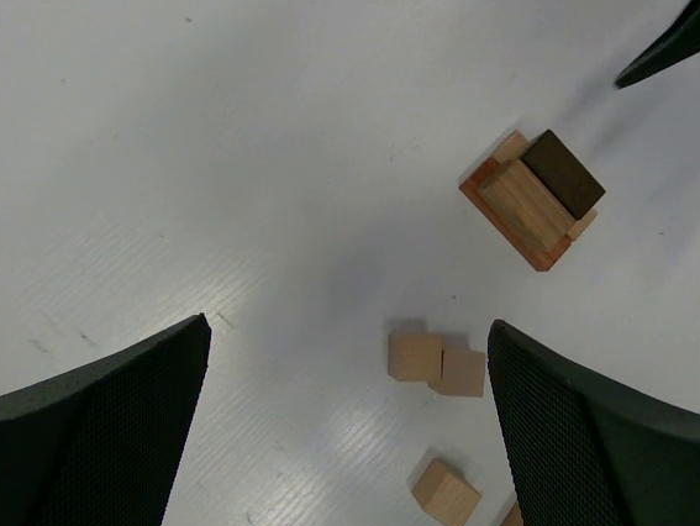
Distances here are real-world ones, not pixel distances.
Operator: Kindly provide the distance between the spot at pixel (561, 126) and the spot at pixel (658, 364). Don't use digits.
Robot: Twenty centimetres
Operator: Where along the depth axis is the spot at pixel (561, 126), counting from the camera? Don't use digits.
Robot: Thirty-seven centimetres
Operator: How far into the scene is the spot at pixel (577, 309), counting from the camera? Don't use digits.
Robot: Thirty-six centimetres
